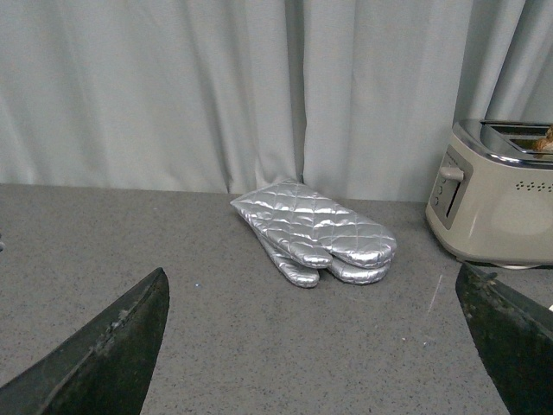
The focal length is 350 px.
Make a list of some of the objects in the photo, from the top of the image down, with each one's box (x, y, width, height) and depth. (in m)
- white curtain: [0, 0, 553, 201], 0.595 m
- beige toaster: [426, 119, 127, 149], 0.468 m
- silver oven mitt: [231, 180, 165, 106], 0.551 m

